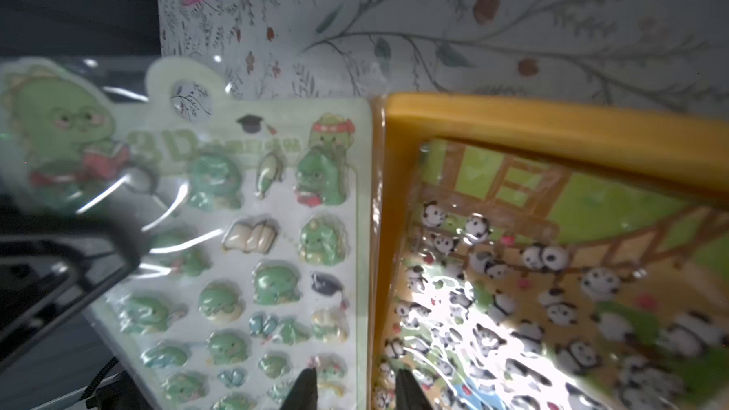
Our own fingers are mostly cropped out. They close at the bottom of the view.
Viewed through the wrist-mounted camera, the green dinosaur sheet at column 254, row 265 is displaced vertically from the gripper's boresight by 1.3 in up.
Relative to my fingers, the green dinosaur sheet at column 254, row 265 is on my left.
